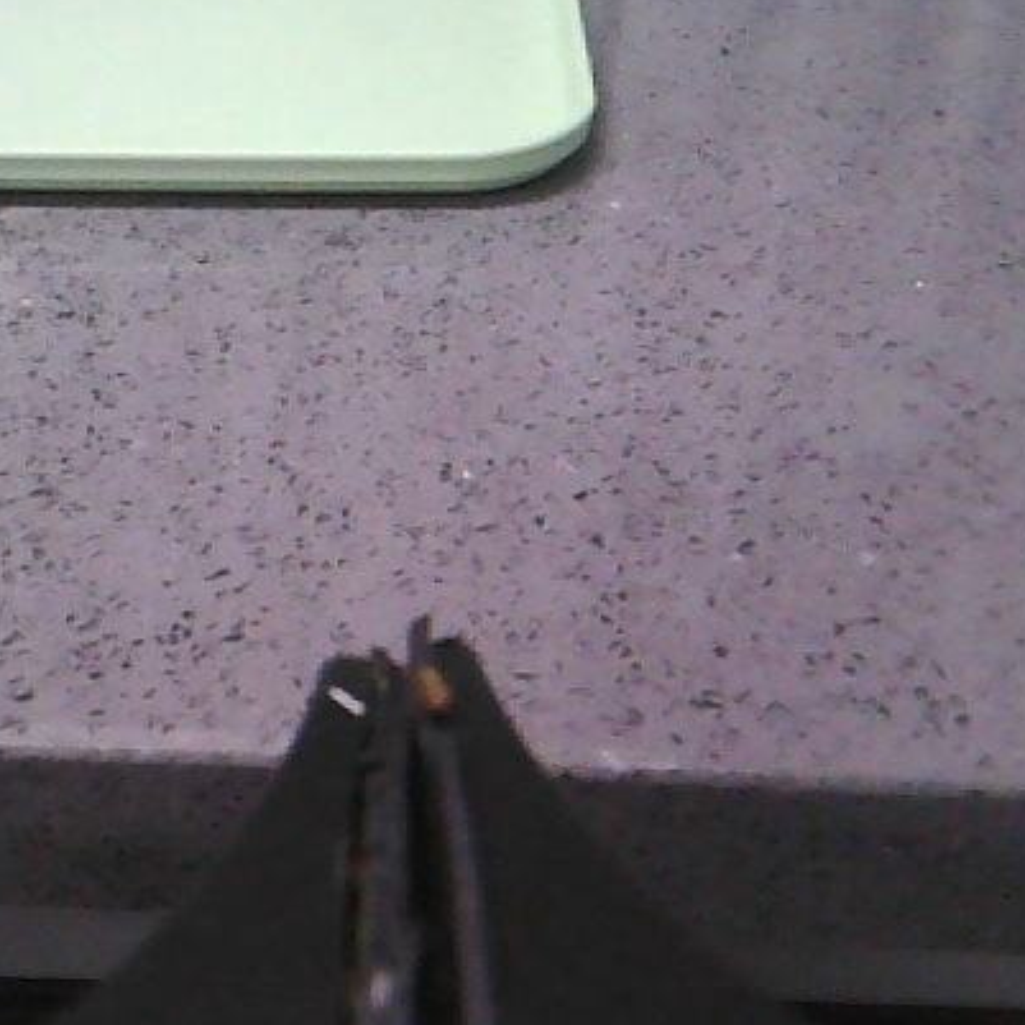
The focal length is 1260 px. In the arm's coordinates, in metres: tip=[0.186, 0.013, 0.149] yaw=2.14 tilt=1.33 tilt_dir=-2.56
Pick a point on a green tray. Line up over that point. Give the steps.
Green tray: pixel (83, 37)
Where the gripper would land: (432, 1021)
Gap right in the picture ≈ -0.098 m
Gap up in the picture ≈ 0.311 m
Picture right, in the arm's axes = (cos(yaw), sin(yaw)) = (cos(2.14), sin(2.14)) = (-0.539, 0.842)
Picture up, in the arm's axes = (-sin(yaw), cos(yaw)) = (-0.842, -0.539)
Move = gap right · picture right + gap up · picture up = -0.098 · (-0.539, 0.842) + 0.311 · (-0.842, -0.539) = (-0.209, -0.250) m
Target = tip + move = (0.186, 0.013) + (-0.209, -0.250) = (-0.023, -0.237) m
Length of the move = √((-0.209)² + (-0.250)²) = 0.326 m
Lined up before the move (within 0.02 m)? 0.326 ≥ 0.02, so no
